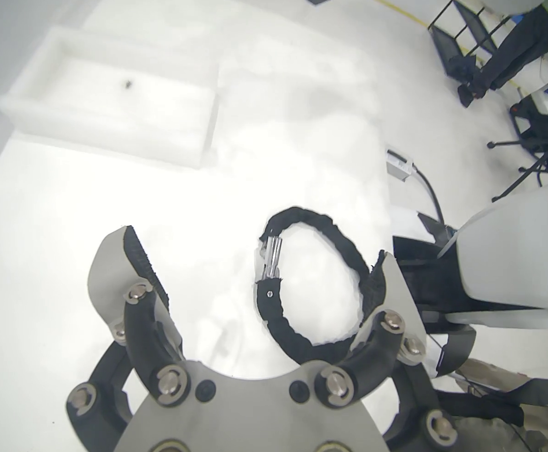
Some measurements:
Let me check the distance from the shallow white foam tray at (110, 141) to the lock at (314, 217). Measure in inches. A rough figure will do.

Approx. 12 inches

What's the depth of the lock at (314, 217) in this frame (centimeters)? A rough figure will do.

Approx. 33 centimeters

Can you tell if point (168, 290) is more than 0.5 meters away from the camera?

No

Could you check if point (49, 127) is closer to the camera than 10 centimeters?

No

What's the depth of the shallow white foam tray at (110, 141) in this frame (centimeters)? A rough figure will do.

Approx. 27 centimeters

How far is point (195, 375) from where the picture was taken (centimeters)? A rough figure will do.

Approx. 6 centimeters

